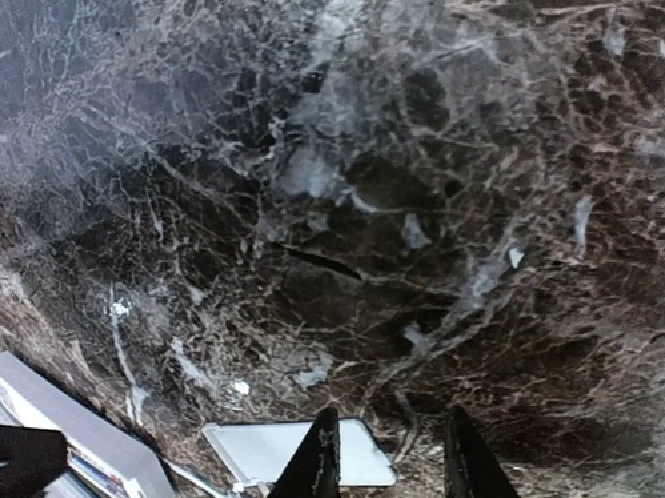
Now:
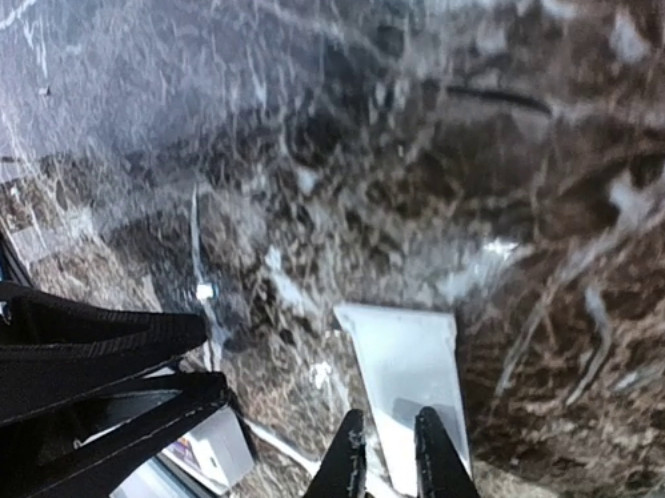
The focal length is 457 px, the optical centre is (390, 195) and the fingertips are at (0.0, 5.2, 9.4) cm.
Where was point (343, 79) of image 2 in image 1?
[217, 230]
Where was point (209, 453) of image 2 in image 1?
[137, 487]
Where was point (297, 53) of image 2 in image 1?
[183, 204]
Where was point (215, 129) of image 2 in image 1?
[125, 244]
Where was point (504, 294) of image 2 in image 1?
[339, 389]
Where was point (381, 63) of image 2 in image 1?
[243, 225]
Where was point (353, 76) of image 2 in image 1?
[224, 230]
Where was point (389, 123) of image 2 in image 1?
[251, 267]
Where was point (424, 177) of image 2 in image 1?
[277, 308]
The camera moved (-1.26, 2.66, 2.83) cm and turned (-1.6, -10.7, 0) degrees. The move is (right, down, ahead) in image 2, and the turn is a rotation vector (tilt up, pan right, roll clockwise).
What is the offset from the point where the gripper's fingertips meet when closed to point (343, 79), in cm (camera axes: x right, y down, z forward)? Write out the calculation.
In image 1: (217, 230)
Lens distortion: small
Without the rotation = (217, 230) rotated by (1.6, 10.7, 0) degrees = (309, 216)
Shift in y = 216 - 79 = 137 px
Pixels from centre = 216 - 195 = 21 px
Depth = (focal length · move down - pixels from centre · move ahead) / shift = (457 · 2.66 - 21 · 2.83) / 137 = (1215.62 - 59.43) / 137 = 1156.19 / 137 = 8.4 cm
Right of the camera = (x - centre x) · depth / focal length = (343 - 390) · 8.4 / 457 = -0.9 cm
Down from the camera = (y - centre y) · depth / focal length = (79 - 195) · 8.4 / 457 = -2.1 cm
Offset = (right, down, depth) - fingertips = (-0.9, -2.1, 8.4) - (0.0, 5.2, 9.4) = (-0.9, -7.3, -1.0) cm
Between the fingers? no
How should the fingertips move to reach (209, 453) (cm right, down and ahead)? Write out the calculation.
In image 1: (137, 487)
Lens distortion: too large to triangulate
Estimated depth ≈ 13.1 cm
Right of the camera ≈ -6.2 cm
Down from the camera ≈ 8.8 cm
Offset = (right, down, depth) - fingertips = (-6.2, 8.8, 13.1) - (0.0, 5.2, 9.4) = (-6.2, 3.6, 3.7) cm
Between the fingers? no
